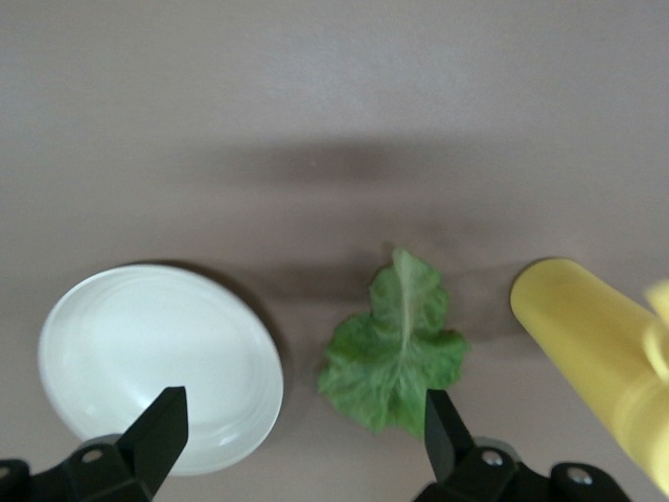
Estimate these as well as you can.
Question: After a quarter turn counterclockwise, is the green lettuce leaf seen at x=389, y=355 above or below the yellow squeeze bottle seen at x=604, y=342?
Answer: below

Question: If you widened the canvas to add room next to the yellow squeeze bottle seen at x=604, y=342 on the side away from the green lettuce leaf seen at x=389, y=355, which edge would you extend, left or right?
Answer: right

